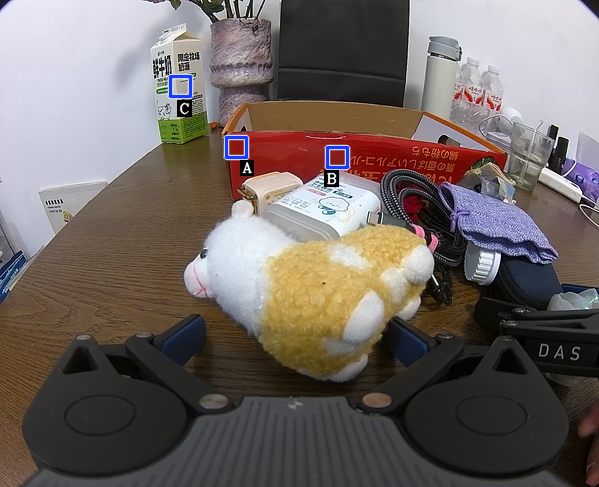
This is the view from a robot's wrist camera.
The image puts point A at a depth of 23.6 centimeters.
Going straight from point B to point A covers 9.3 centimeters.
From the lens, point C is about 39.3 centimeters away.
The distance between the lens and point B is 24.8 centimeters.
